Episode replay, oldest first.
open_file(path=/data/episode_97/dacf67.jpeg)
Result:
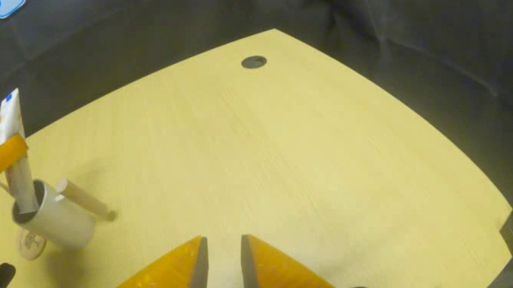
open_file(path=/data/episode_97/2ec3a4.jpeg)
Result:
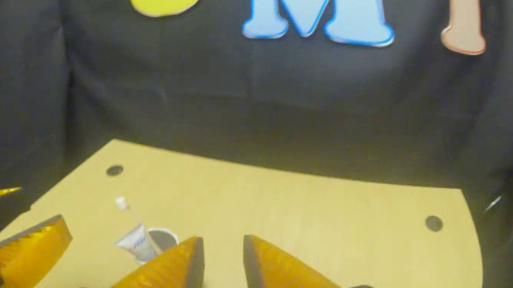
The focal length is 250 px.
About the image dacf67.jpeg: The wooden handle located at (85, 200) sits 22.4 centimeters from the camera.
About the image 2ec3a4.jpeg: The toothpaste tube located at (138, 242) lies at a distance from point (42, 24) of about 95.1 centimeters.
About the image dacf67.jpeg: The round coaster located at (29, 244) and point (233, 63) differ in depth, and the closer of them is the round coaster located at (29, 244).
